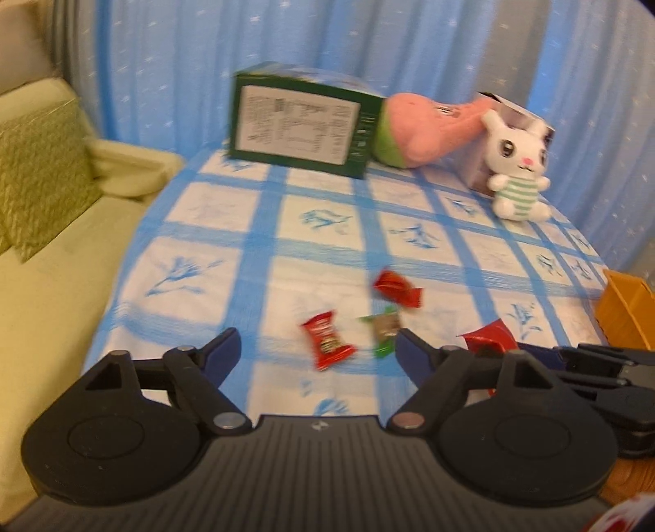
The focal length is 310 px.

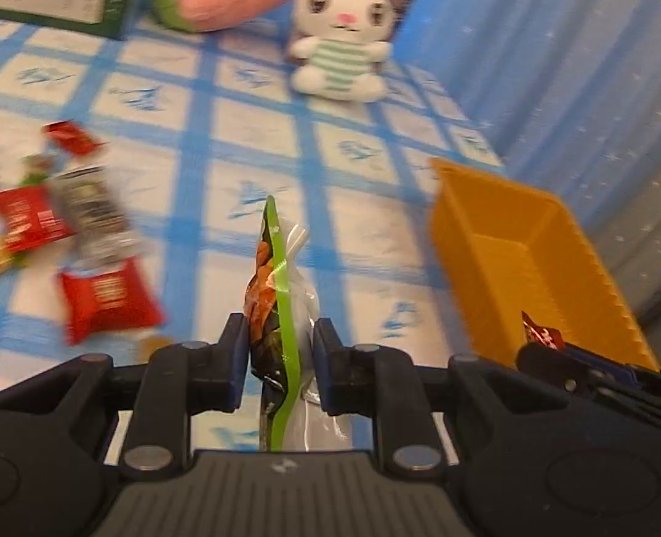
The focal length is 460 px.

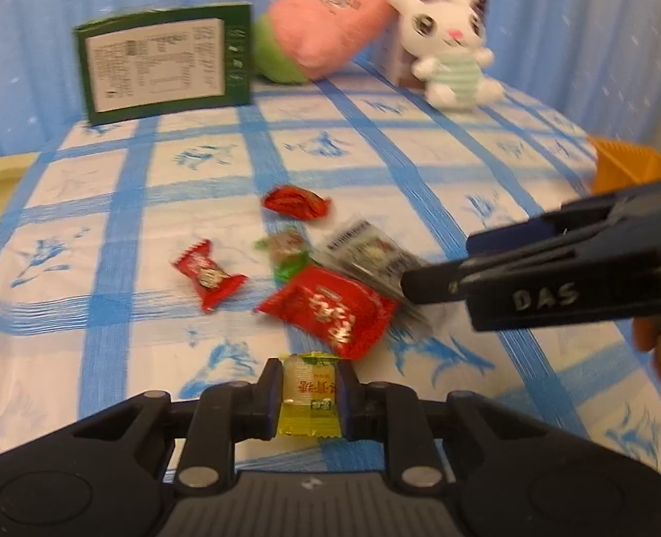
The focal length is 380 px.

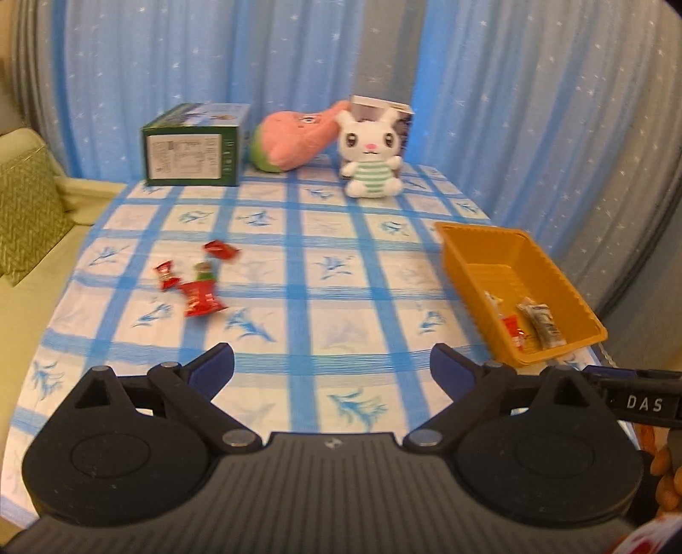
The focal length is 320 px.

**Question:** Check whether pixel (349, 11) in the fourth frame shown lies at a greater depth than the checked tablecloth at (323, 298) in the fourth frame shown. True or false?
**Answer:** True.

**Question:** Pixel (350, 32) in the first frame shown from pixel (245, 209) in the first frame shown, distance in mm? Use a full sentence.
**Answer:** Measured point to point, pixel (350, 32) in the first frame shown and pixel (245, 209) in the first frame shown are 594 mm apart.

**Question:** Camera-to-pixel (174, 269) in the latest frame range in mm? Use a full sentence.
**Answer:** As far as I can tell, pixel (174, 269) in the latest frame is 406 mm from the camera.

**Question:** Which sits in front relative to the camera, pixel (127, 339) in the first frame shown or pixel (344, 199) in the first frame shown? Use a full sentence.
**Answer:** The nearer to the camera, of pixel (127, 339) in the first frame shown and pixel (344, 199) in the first frame shown, is pixel (127, 339) in the first frame shown.

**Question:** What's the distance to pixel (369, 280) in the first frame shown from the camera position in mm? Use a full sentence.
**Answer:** The z-distance from the camera to pixel (369, 280) in the first frame shown is 281 mm.

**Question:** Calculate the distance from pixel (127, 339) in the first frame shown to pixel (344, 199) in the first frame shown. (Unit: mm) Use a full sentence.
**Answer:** The segment joining pixel (127, 339) in the first frame shown and pixel (344, 199) in the first frame shown has a length of 294 mm.

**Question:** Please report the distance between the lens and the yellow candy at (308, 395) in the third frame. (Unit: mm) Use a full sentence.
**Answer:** The photo places the yellow candy at (308, 395) in the third frame at a depth of 133 mm.

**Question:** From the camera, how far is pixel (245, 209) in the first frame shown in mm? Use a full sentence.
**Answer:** From the lens, pixel (245, 209) in the first frame shown is about 326 mm away.

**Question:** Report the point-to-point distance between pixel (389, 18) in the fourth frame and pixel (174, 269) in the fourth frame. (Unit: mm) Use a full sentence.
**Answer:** The distance separating pixel (389, 18) in the fourth frame and pixel (174, 269) in the fourth frame is roughly 752 mm.

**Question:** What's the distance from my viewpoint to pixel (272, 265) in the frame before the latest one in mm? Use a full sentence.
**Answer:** Pixel (272, 265) in the frame before the latest one lies at roughly 233 mm from the camera.

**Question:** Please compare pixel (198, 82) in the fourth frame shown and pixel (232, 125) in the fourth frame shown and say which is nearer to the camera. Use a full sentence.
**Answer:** Of pixel (198, 82) in the fourth frame shown and pixel (232, 125) in the fourth frame shown, the camera is closer to pixel (232, 125) in the fourth frame shown.

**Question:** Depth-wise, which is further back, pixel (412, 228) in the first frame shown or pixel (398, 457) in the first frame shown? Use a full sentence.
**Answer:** Depth comparison of pixel (412, 228) in the first frame shown and pixel (398, 457) in the first frame shown: the farther is pixel (412, 228) in the first frame shown.

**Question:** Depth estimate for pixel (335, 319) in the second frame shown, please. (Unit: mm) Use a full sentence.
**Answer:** The camera sees pixel (335, 319) in the second frame shown at a depth of 346 mm.

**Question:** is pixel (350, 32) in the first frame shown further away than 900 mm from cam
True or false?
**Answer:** False.

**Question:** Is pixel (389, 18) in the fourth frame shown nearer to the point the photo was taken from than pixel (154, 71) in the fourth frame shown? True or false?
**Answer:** True.

